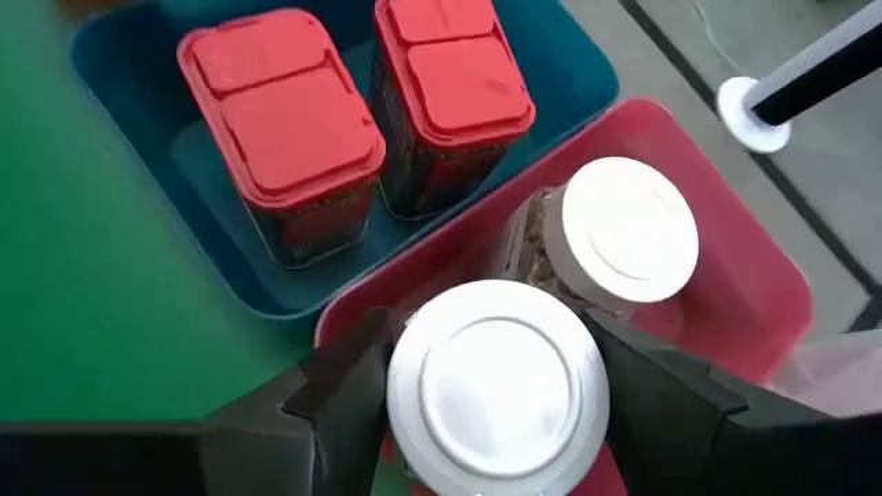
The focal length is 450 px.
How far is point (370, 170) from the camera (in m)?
0.143
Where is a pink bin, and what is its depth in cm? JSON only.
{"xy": [736, 318], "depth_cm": 20.5}
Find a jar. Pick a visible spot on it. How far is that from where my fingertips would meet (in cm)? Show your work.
Where the fingertips would meet: pixel (490, 325), depth: about 10.9 cm
Jar: pixel (301, 145), depth: about 13.6 cm
Ahead = object depth - fingertip depth = 13.6 - 10.9 = 2.7 cm
Right of the fingertips: about -5.5 cm
Down from the fingertips: about -5.1 cm
Total distance = sqrt(ahead^2 + right^2 + down^2) = sqrt(2.7^2 + (-5.5)^2 + (-5.1)^2) = 8.0 cm
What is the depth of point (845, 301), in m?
0.295
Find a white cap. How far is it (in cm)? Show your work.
Pixel: (498, 394)
Edge pixels: (387, 389), (606, 385)
Size in pixels = sqrt((606 - 387)^2 + (389 - 385)^2) = 219 px
Actual size: about 4.1 cm
Distance from the camera = focal length * actual size / size in pixels = 450 * 4.1 / 219 = 8.4 cm
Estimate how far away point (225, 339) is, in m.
0.194
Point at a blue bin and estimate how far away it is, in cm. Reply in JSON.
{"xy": [127, 40], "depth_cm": 16.2}
